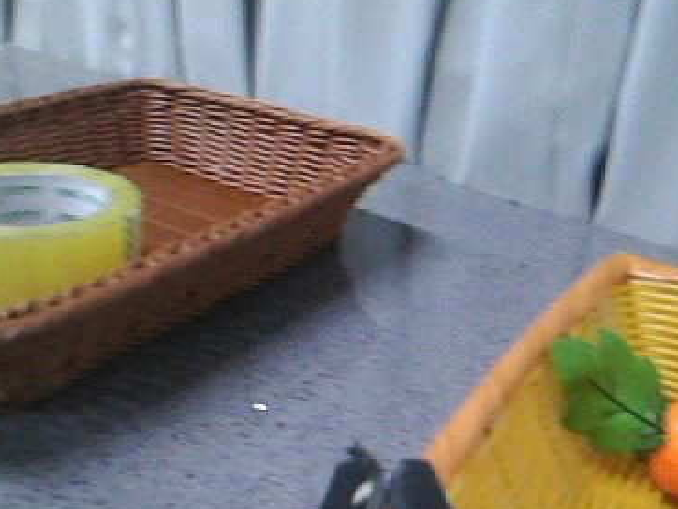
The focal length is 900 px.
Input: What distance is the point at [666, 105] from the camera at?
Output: Roughly 600 millimeters.
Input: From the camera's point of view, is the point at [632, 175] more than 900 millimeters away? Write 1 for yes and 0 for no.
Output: 0
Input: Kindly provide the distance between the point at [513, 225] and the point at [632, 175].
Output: Roughly 90 millimeters.
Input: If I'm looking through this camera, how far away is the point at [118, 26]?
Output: Roughly 905 millimeters.
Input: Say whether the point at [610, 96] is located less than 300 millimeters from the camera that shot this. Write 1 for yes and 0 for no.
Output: 0
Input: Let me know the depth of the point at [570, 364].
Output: Roughly 356 millimeters.
